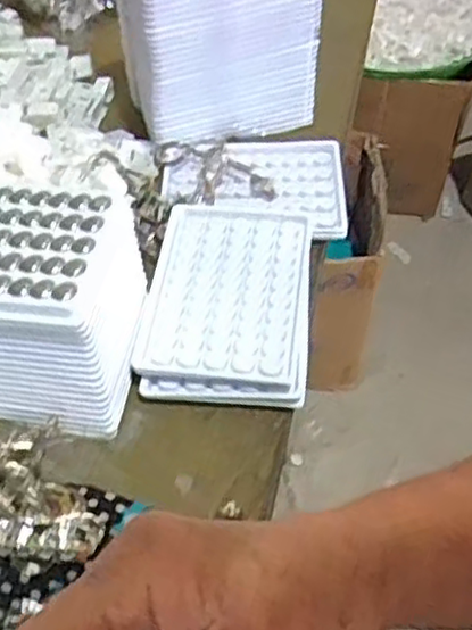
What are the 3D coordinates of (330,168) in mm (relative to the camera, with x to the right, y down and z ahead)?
(69, -107, 558)

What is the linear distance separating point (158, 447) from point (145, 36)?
274mm

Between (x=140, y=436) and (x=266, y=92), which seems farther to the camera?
(x=266, y=92)

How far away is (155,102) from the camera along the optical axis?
0.547 metres

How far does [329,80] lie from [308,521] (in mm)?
564

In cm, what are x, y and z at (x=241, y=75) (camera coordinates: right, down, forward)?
(0.4, -17.7, 55.5)

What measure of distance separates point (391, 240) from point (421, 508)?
4.185 ft

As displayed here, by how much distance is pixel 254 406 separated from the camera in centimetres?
44.1

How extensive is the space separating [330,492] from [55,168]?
77.9 centimetres

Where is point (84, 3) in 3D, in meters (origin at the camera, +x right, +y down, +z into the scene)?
(-0.143, -0.296, 0.702)

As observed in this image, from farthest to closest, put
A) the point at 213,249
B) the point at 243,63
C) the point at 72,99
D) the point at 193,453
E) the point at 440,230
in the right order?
the point at 440,230
the point at 72,99
the point at 243,63
the point at 213,249
the point at 193,453

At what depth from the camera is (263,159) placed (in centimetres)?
56.8

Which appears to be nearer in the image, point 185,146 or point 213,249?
point 213,249

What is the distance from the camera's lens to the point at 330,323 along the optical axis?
1321mm

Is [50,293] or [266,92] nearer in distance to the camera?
[50,293]

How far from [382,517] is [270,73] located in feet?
1.264

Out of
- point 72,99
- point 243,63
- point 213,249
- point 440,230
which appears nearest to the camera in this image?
point 213,249

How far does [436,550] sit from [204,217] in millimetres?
292

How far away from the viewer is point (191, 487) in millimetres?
418

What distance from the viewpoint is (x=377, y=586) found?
0.251 metres

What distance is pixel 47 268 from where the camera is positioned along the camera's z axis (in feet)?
1.263

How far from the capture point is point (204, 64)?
0.539 meters

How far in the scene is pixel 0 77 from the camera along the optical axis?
62.6 cm
